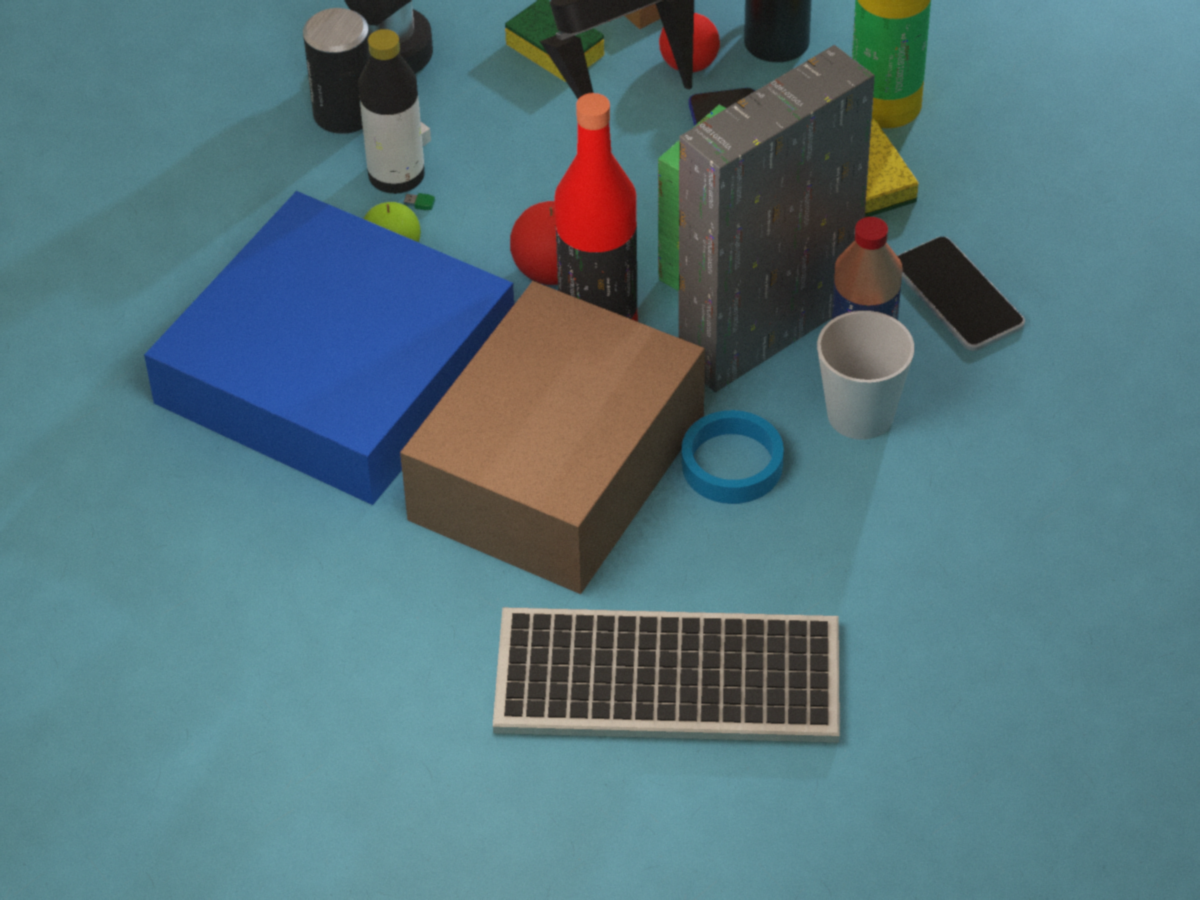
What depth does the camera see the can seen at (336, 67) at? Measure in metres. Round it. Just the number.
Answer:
3.0
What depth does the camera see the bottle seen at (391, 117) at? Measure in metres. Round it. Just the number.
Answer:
3.0
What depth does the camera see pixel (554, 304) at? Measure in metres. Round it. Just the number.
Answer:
2.8
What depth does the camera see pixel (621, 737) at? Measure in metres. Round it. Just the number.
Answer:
2.6
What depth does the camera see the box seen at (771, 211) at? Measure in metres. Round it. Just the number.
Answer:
2.7
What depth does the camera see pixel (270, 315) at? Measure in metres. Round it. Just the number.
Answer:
2.8
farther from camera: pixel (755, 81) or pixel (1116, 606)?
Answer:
pixel (755, 81)
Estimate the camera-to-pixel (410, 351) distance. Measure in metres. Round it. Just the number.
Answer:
2.8
